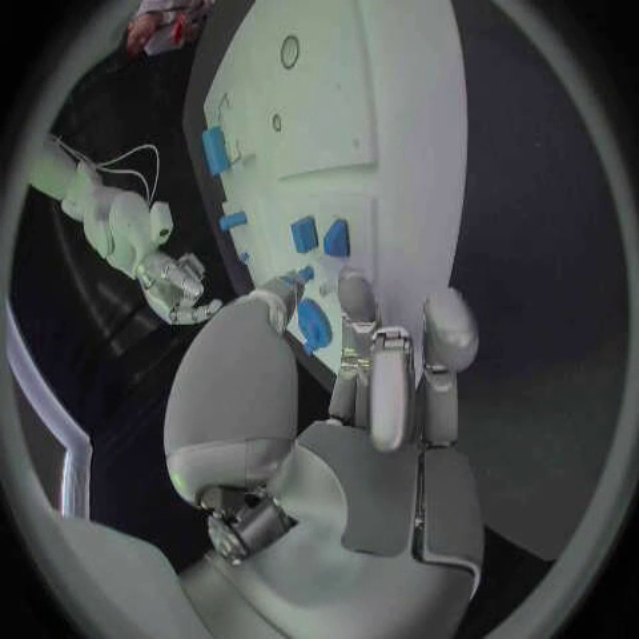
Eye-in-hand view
Find the distance between the round blue disc at (x=314, y=324) and the camera. No need to be exact. Write numbers in words. twenty-two centimetres
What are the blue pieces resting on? The blue pieces are resting on a white tabletop.
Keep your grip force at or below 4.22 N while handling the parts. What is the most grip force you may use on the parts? You may use at most 4.22 N of grip force.
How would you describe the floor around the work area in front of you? The floor is dark, close to black or dark grey.
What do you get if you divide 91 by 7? Dividing 91 by 7 gives 13.
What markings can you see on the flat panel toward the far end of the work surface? There are dark ring-shaped outlines on the panel.
